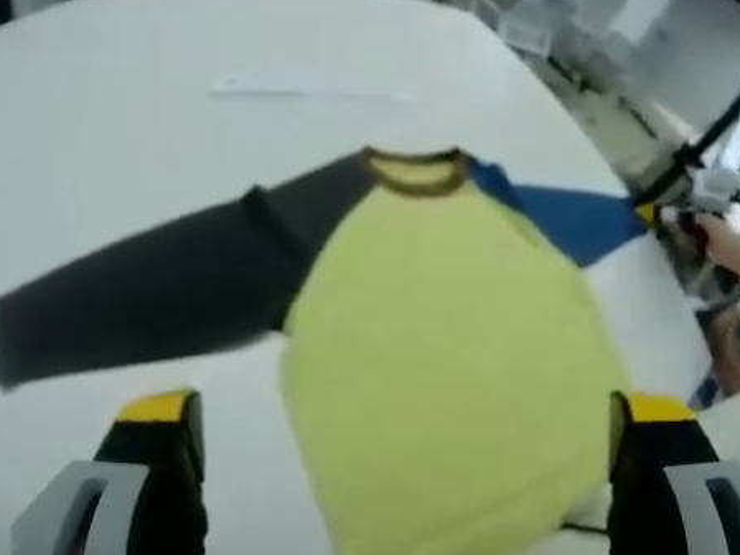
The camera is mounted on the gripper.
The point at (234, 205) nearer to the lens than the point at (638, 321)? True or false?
true

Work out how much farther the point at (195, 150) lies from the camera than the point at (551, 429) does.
That's about 5.2 centimeters.

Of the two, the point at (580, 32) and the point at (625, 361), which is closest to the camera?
The point at (625, 361) is closer to the camera.

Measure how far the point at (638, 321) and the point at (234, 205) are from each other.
About 52.1 centimeters apart.

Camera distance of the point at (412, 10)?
The depth is 72.7 centimeters.

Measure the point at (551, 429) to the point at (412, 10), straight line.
About 96.6 centimeters, straight-line.

